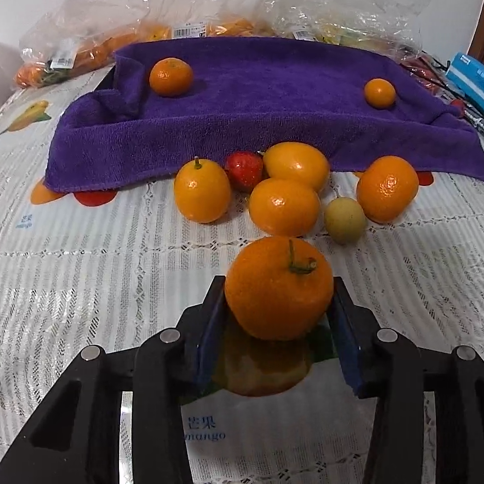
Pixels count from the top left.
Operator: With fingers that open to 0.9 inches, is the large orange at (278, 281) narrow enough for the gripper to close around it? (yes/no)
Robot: No
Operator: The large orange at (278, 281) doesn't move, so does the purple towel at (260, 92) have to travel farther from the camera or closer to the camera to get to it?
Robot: Closer
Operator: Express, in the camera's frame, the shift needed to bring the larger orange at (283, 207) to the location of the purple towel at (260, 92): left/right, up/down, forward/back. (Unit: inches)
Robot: Left by 0.8 inches, up by 4.5 inches, forward by 4.5 inches
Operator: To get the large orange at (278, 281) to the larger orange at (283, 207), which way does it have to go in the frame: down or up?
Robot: Up
